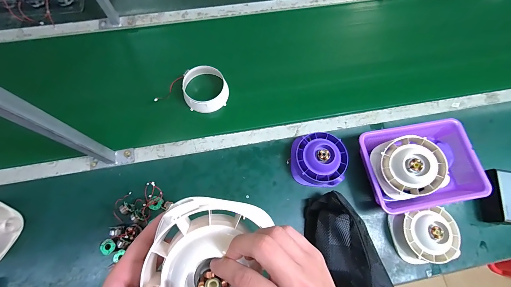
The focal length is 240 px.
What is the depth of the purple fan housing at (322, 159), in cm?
61.0
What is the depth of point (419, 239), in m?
0.531
